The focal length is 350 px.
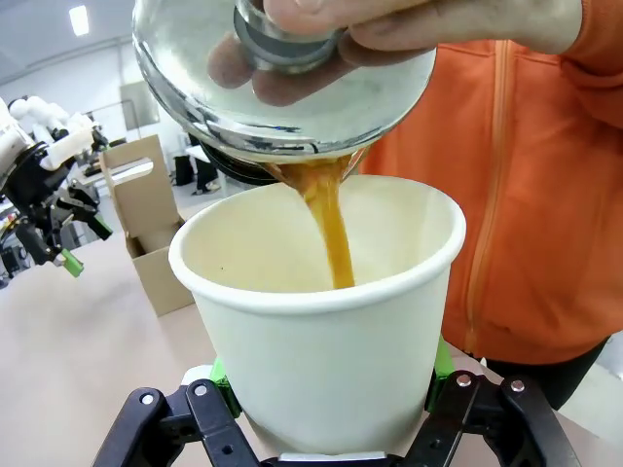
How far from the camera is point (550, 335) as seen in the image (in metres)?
0.287

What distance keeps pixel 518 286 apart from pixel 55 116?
264.5 centimetres

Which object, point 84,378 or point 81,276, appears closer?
point 84,378

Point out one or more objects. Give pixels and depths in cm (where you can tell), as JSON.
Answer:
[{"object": "amber drink", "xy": [335, 233]}, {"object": "cup", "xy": [321, 341], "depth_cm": 6.9}]

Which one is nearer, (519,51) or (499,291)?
(519,51)

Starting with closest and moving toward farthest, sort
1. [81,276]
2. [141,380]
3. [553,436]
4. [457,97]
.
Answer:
[553,436], [457,97], [141,380], [81,276]

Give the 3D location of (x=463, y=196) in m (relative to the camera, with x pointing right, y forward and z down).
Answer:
(0.140, 0.304, -0.041)

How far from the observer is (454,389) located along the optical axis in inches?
3.51

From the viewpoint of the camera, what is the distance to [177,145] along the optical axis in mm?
5441

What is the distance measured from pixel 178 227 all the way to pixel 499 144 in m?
0.447

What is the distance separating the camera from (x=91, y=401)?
306mm

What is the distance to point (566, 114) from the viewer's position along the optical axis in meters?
0.216

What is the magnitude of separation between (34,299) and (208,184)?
3864mm

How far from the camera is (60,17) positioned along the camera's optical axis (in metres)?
2.598

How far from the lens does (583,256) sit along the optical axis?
0.241m

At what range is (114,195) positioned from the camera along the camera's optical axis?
0.436 metres

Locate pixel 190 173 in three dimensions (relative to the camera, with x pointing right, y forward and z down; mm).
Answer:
(-1647, 4582, -912)

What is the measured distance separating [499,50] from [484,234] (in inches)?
6.48
